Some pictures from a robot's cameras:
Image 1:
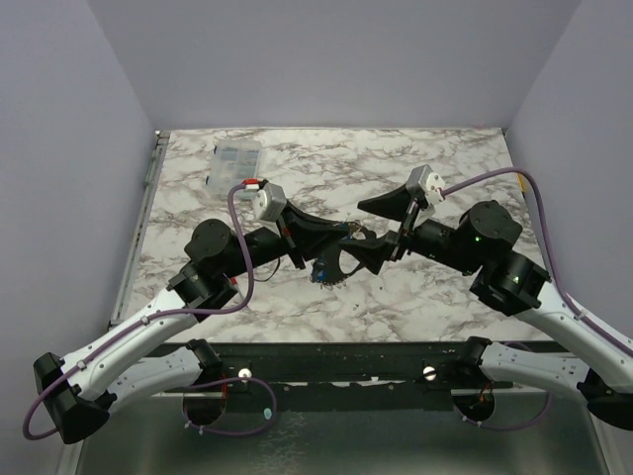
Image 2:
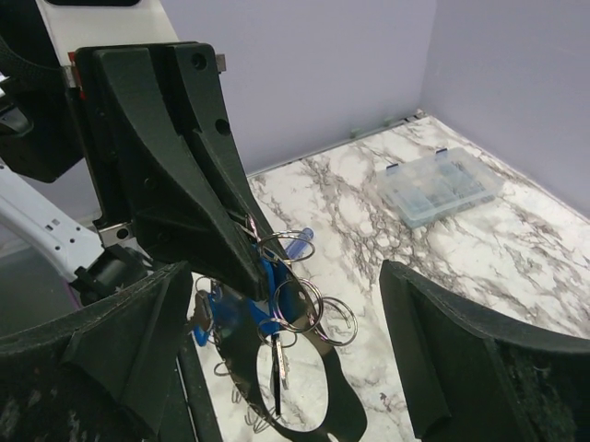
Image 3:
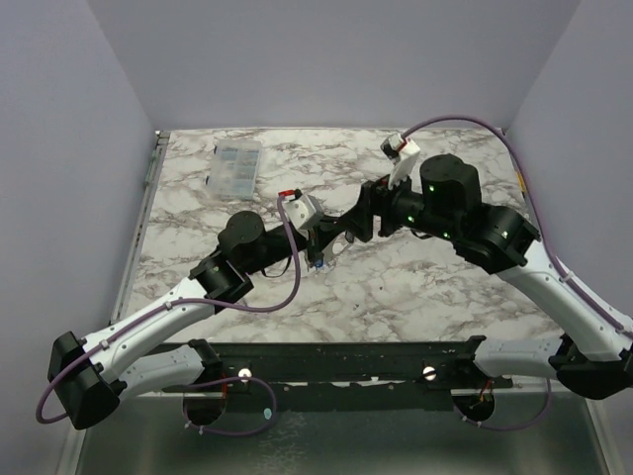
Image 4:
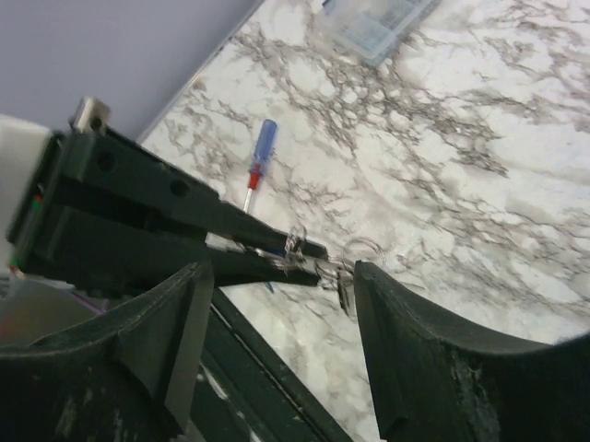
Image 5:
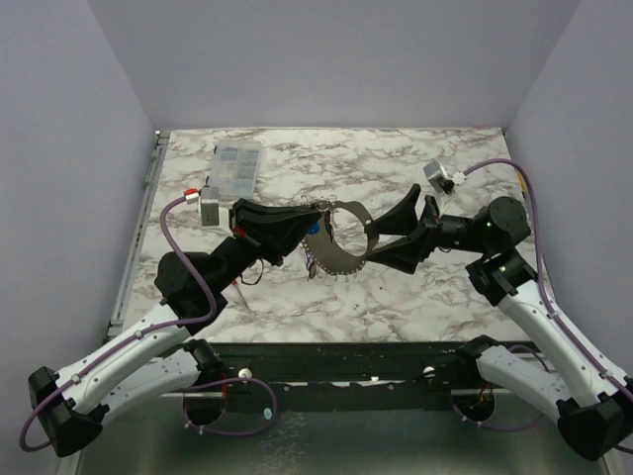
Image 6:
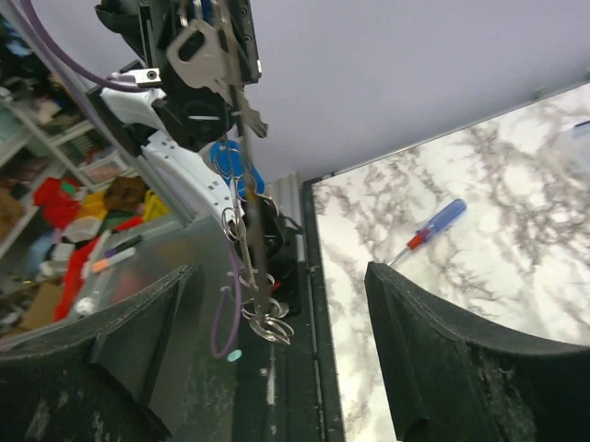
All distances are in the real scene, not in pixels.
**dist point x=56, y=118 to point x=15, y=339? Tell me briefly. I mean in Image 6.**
The distance is about 177.6 cm.

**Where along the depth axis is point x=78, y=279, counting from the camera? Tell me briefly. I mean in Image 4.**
14.9 cm, roughly.

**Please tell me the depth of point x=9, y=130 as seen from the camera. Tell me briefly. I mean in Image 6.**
Point x=9, y=130 sits about 216.6 cm away.

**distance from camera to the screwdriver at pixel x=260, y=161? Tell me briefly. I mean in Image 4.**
I'd say 57.8 cm.

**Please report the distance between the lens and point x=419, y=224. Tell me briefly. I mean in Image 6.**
It's about 60.8 cm away.

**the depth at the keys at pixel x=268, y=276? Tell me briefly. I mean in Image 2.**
I'd estimate 15.5 cm.

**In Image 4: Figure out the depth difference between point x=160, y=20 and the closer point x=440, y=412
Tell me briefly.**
Depth difference is 57.7 cm.

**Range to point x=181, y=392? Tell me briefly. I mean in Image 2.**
The depth is 49.8 cm.

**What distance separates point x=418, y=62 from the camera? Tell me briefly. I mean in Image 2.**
About 87.4 cm.

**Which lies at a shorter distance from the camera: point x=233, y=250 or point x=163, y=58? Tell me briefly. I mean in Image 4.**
point x=233, y=250

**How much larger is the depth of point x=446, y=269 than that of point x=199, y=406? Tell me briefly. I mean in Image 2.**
About 11.7 cm further away.

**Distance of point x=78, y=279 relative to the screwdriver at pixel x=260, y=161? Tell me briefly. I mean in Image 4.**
About 44.7 cm apart.

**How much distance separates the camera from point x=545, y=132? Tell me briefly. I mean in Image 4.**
45.8 cm or so.

